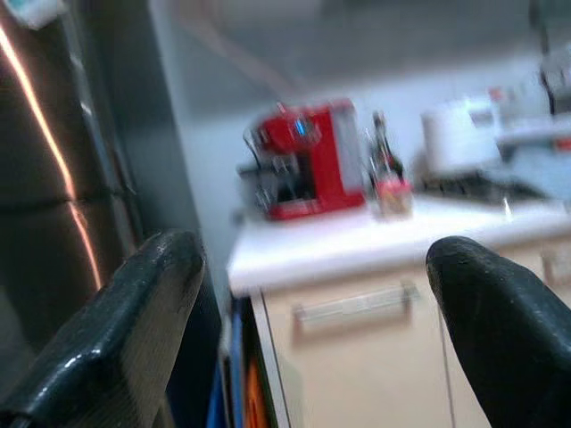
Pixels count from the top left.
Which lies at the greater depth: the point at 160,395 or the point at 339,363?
point at 339,363
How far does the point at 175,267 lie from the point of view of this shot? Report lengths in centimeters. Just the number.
8.1
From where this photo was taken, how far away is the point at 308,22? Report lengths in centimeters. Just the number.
103.4
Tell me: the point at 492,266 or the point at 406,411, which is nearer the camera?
point at 492,266
